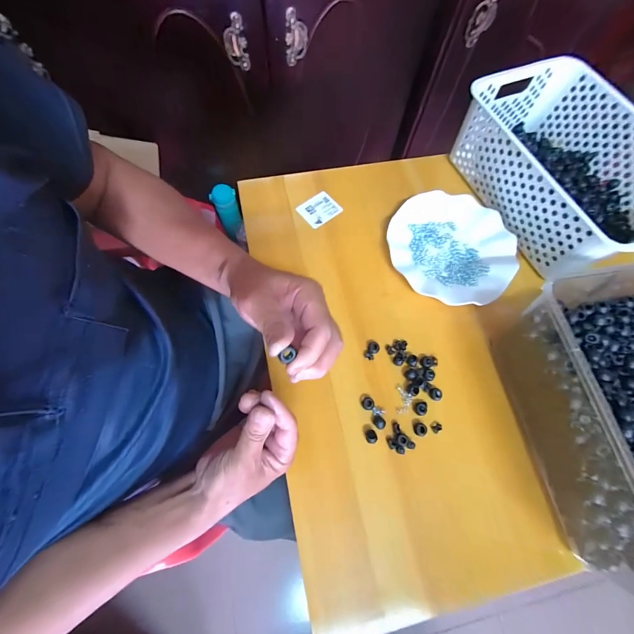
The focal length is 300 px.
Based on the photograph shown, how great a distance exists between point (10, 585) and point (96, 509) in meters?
0.07

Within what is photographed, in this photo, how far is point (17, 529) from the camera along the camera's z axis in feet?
0.60

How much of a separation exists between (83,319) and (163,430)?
0.493ft

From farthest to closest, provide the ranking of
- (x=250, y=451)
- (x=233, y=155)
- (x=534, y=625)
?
(x=534, y=625)
(x=233, y=155)
(x=250, y=451)

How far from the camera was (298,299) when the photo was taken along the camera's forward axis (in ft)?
0.84

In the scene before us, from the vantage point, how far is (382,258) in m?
0.45

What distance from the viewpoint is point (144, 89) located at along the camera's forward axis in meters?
0.71

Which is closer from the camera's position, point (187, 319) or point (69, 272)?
point (69, 272)

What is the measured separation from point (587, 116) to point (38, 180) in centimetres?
70.2

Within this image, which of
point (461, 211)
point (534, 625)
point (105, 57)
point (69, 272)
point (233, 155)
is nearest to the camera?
point (69, 272)

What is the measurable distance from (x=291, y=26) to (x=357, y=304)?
53.9cm

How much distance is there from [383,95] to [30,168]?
0.72 metres

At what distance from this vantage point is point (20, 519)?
0.605 feet

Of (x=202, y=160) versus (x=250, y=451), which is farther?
(x=202, y=160)

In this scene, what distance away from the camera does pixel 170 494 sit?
0.987ft

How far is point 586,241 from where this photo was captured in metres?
0.37

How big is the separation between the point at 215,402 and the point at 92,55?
0.79m

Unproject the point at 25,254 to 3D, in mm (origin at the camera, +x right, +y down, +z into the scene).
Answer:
(-176, -38, 184)

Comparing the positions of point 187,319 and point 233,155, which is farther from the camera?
point 233,155

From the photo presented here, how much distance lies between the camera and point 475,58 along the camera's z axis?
635 mm

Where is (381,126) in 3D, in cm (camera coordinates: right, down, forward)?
(15.8, -46.6, 74.7)

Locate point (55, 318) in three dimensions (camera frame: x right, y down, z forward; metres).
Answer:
(-0.171, 0.001, 0.199)

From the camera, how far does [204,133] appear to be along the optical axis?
804mm
